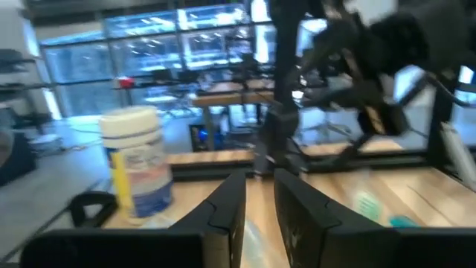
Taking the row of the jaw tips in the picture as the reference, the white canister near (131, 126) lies above it.
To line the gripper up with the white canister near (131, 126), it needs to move 19.4 centimeters to the left.
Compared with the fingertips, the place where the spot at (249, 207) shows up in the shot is lower.
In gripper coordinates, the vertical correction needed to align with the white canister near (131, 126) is 6.8 centimeters down.
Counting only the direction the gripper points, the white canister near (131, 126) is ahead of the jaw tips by 28.9 centimeters.
